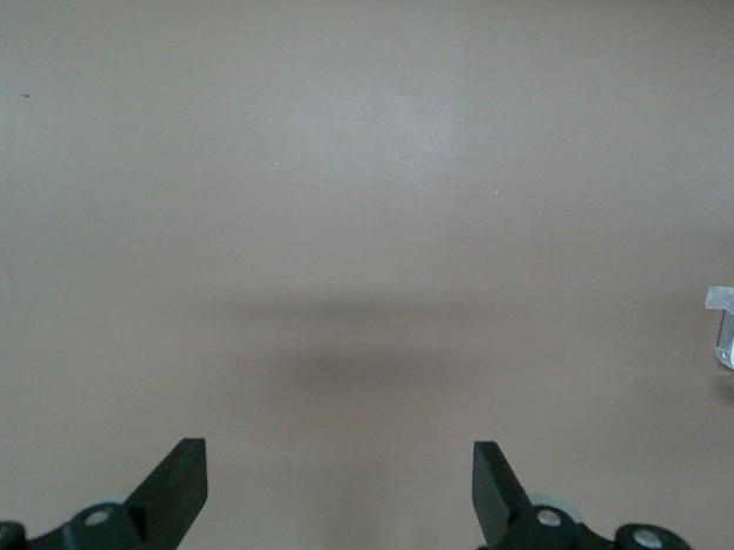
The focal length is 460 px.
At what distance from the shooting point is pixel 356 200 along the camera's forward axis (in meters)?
0.57

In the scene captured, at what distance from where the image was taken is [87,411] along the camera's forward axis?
2.027 feet

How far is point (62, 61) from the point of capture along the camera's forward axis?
21.74 inches

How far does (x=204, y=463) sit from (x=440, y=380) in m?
0.48

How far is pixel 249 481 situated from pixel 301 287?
0.942 ft

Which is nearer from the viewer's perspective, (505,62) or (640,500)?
(505,62)

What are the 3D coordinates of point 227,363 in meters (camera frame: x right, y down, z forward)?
(-0.186, 0.118, 0.605)

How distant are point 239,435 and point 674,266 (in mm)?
619

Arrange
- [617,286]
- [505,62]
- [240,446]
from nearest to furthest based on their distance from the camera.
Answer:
[505,62], [617,286], [240,446]

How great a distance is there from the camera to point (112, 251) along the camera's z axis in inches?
23.03

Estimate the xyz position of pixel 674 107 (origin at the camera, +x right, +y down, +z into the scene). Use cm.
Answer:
(37.7, -20.6, 55.0)

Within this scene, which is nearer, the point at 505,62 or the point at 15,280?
the point at 505,62

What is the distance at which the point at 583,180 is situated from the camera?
0.56 metres

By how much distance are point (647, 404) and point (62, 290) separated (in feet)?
2.61

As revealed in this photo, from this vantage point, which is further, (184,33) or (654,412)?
(654,412)

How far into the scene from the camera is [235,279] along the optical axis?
0.59m

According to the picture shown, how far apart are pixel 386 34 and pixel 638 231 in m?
0.40

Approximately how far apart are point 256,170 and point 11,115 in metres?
0.31

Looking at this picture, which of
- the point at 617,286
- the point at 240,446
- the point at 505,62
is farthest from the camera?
the point at 240,446

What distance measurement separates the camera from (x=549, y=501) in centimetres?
62.7

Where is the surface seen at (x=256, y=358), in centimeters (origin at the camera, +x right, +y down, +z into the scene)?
(-14.6, 11.1, 60.3)

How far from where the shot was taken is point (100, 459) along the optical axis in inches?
24.70

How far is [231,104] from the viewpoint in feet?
1.83
